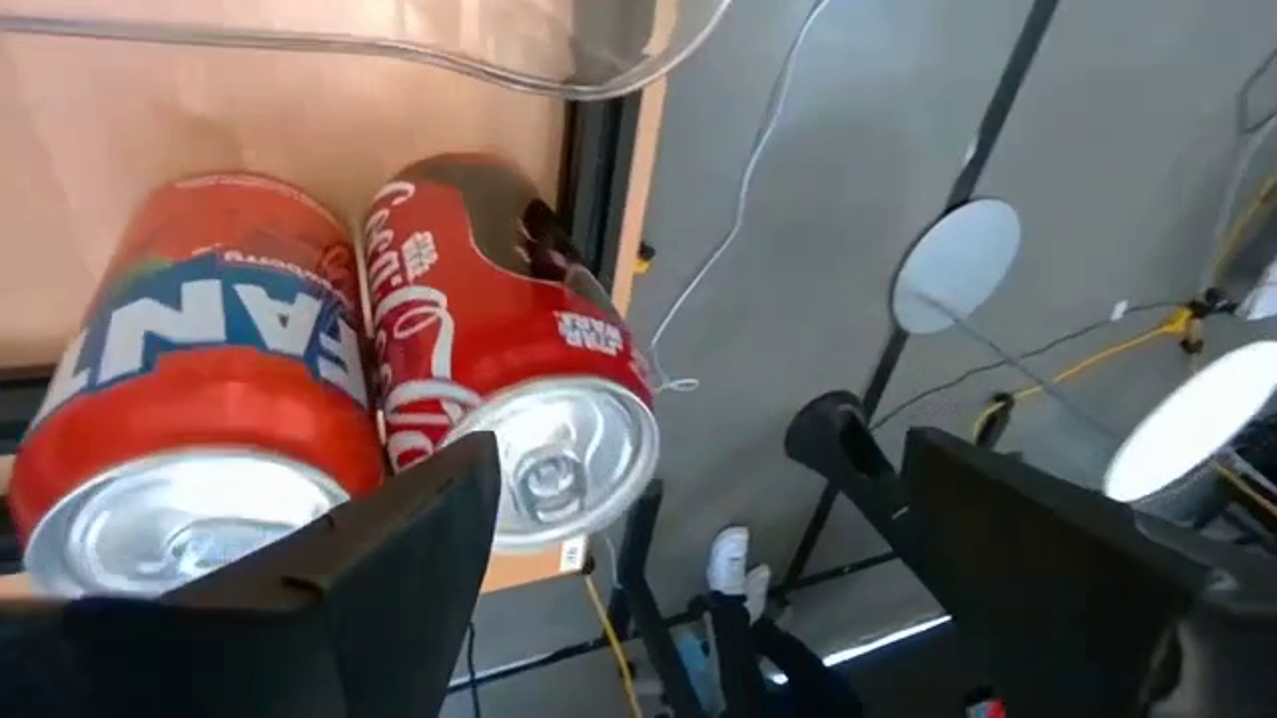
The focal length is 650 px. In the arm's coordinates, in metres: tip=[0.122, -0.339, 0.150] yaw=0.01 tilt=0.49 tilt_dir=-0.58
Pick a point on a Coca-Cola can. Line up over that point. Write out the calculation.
Coca-Cola can: at (517, 379)
Where the gripper would land: (589, 327)
Offset right in the image ≈ -0.019 m
Offset up in the image ≈ -0.004 m
Image right, in the arm's axes = (cos(yaw), sin(yaw)) = (cos(0.01), sin(0.01)) = (1.000, 0.010)
Image up, in the arm's axes = (-sin(yaw), cos(yaw)) = (-0.010, 1.000)
Move = offset right × image right + offset up × image up = -0.019 × (1.000, 0.010) + (-0.004) × (-0.010, 1.000) = (-0.019, -0.004) m
New position = tip + move = (0.122, -0.339) + (-0.019, -0.004) = (0.103, -0.343) m
Distance to move = √((-0.019)² + (-0.004)²) = 0.019 m
Lined up before the move (within 0.02 m)? 0.019 < 0.02, so yes
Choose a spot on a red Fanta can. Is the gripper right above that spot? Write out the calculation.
Red Fanta can: at (200, 379)
Where the gripper would land: (589, 327)
Offset right in the image ≈ -0.077 m
Offset up in the image ≈ 0.005 m (measured parallel to the ground, though from here the point appears below the landing spot)
Image right, in the arm's axes = (cos(yaw), sin(yaw)) = (cos(0.01), sin(0.01)) = (1.000, 0.010)
Image up, in the arm's axes = (-sin(yaw), cos(yaw)) = (-0.010, 1.000)
Move = offset right × image right + offset up × image up = -0.077 × (1.000, 0.010) + 0.005 × (-0.010, 1.000) = (-0.077, 0.004) m
New position = tip + move = (0.122, -0.339) + (-0.077, 0.004) = (0.045, -0.335) m
Distance to move = √((-0.077)² + 0.004²) = 0.077 m
Lined up (within 0.02 m)? 0.077 ≥ 0.02, so no
